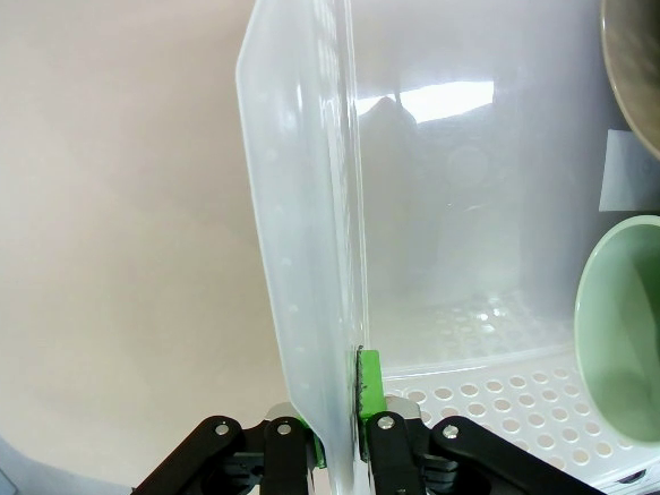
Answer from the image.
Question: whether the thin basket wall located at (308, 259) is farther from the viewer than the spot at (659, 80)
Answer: No.

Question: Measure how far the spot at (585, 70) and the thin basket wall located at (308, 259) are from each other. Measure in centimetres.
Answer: 18.6 centimeters.

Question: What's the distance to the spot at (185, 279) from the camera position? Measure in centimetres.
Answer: 19.8 centimeters.

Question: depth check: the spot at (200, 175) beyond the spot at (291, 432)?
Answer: Yes.

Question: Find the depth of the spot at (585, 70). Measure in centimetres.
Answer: 16.8 centimeters.

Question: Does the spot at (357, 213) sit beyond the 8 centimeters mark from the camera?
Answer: Yes.

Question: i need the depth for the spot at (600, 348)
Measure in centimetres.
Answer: 17.5 centimeters.

